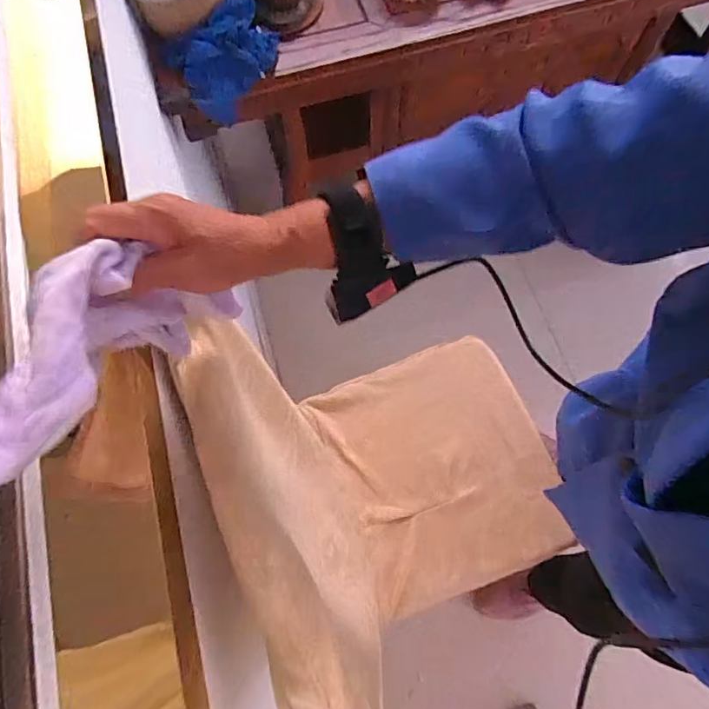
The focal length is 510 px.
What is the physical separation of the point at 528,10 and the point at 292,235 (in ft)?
2.66

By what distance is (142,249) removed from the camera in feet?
1.10

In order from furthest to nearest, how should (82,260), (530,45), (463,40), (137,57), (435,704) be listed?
1. (435,704)
2. (530,45)
3. (463,40)
4. (137,57)
5. (82,260)

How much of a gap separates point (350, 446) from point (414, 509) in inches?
6.07

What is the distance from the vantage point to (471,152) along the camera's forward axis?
13.79 inches

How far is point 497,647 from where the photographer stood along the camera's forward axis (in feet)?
3.83

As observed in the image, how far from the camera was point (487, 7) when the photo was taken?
885 mm

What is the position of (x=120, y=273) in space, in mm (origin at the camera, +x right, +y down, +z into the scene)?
(-147, -51, 321)

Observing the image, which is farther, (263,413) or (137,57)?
(137,57)

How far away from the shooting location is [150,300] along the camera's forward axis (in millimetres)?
353

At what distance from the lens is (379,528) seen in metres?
0.87

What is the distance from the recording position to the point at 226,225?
13.37 inches

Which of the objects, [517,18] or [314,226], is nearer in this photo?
[314,226]

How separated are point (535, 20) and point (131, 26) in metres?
0.68

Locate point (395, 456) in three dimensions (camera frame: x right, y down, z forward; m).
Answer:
(0.074, 0.183, 0.921)

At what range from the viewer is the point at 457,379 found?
0.96m

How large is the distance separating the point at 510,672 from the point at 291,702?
97.9cm

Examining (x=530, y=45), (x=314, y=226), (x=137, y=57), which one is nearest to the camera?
(x=314, y=226)

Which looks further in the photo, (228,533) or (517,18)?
(517,18)

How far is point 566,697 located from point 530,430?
627 mm

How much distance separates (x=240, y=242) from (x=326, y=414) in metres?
0.62

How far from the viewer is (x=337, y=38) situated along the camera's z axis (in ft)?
2.85

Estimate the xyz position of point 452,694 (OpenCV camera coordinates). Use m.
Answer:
(0.207, 0.718, 1.090)
